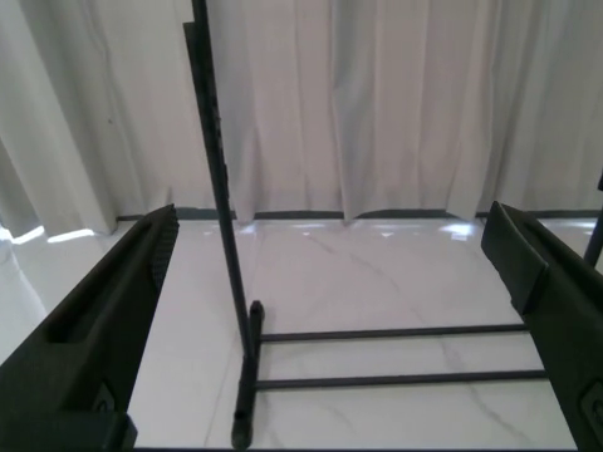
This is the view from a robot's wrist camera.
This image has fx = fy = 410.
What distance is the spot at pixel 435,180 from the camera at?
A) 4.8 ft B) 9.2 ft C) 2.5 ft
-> A) 4.8 ft
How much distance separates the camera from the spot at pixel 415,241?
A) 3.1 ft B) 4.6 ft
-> B) 4.6 ft
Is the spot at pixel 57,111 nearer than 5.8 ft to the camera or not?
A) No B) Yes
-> B) Yes
